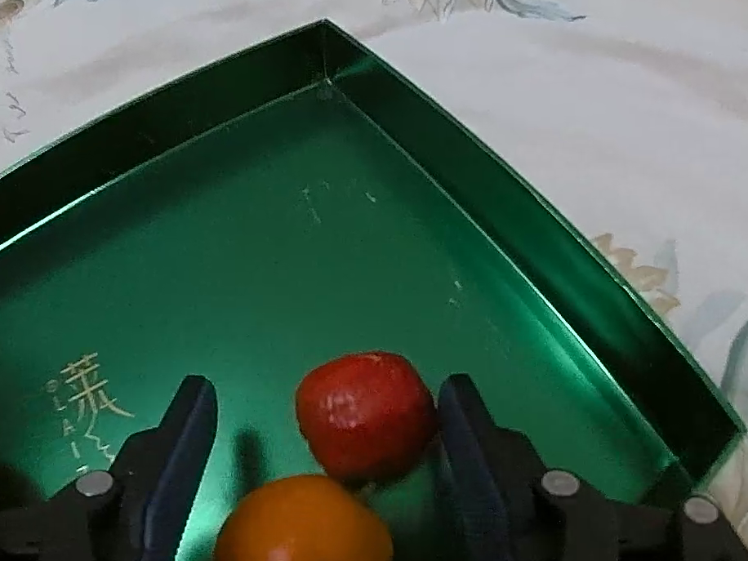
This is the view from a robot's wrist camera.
the small red fruit at column 366, row 416 is the destination; in depth from the camera, the green tray at column 284, row 210 goes closer
Vertical direction in the photo, the small red fruit at column 366, row 416 to the green tray at column 284, row 210: up.
